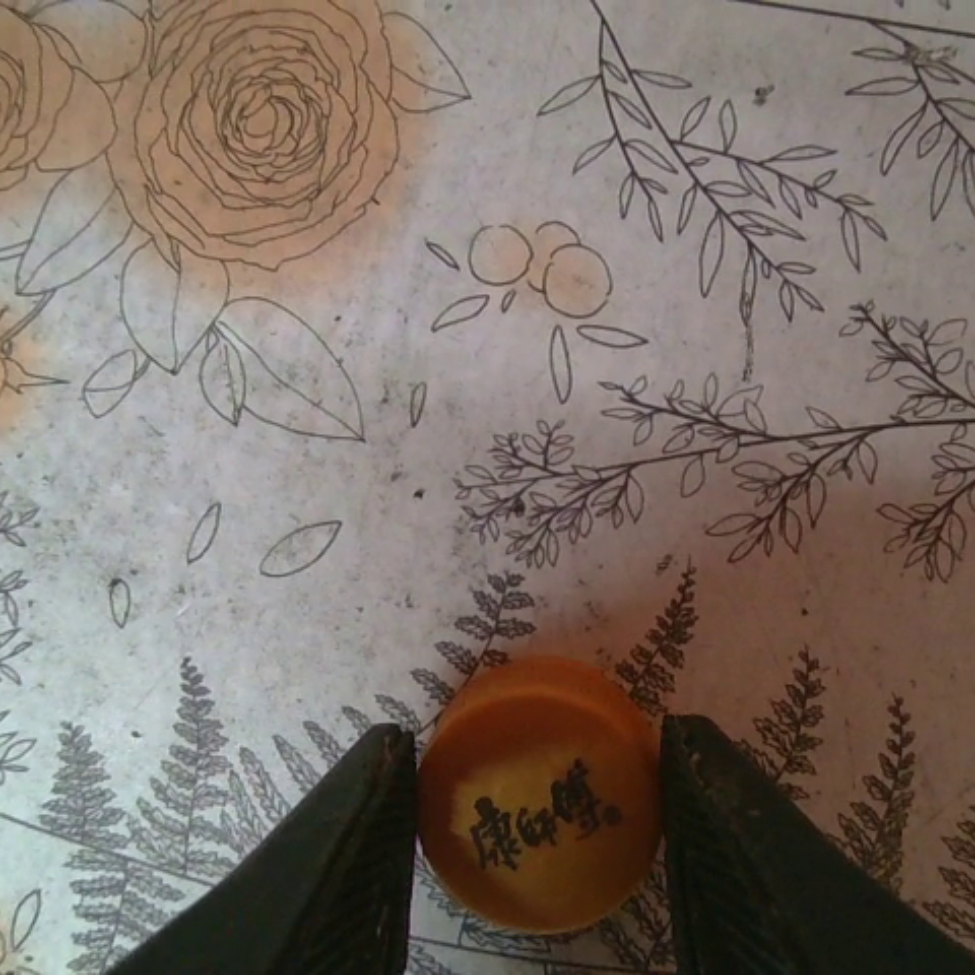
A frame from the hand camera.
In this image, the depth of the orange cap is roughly 89 mm.
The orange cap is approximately 27 mm in width.
